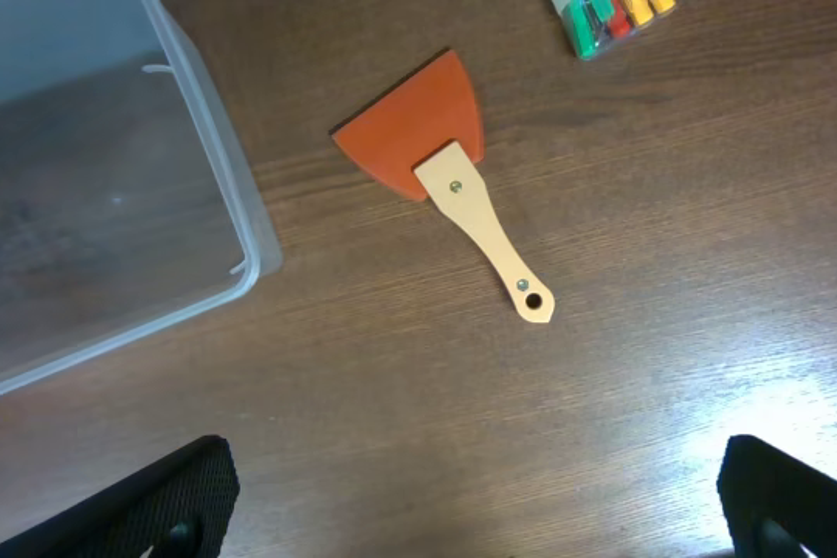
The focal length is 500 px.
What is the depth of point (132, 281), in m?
0.355
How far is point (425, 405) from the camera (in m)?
0.350
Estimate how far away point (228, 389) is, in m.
0.357
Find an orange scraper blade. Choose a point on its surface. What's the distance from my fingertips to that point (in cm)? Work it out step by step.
Where the fingertips would meet: at (468, 462), depth ≈ 9.5 cm
Orange scraper blade: at (423, 117), depth ≈ 32.8 cm
Ahead = object depth - fingertip depth = 32.8 - 9.5 = 23.3 cm
Right of the fingertips ≈ -3.0 cm
Down from the fingertips ≈ -13.9 cm
Total distance = √(ahead² + right² + down²) = √(23.3² + (-3.0)² + (-13.9)²) = 27.3 cm
